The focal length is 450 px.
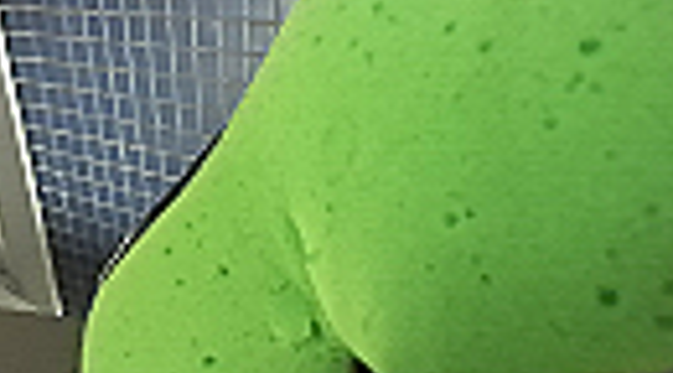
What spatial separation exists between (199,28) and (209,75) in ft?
0.26

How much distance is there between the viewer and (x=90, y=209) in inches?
40.06

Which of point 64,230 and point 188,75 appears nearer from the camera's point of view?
point 188,75

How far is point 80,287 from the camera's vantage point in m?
1.15

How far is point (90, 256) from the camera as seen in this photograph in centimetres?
108.3

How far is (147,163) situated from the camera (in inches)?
35.26

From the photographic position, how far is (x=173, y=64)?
78.9cm

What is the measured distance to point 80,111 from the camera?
91.9 centimetres

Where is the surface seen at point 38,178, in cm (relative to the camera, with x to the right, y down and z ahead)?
(-72.3, -1.9, 105.8)

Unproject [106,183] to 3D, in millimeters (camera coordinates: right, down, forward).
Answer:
(-505, -6, 965)

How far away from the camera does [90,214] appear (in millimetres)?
1026

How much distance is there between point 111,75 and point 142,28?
129mm

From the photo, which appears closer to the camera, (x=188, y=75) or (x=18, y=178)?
(x=188, y=75)

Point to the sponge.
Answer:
(515, 158)

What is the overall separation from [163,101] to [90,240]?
1.503ft

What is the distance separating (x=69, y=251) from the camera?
1.11 m

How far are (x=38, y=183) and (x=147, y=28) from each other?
1.820 ft
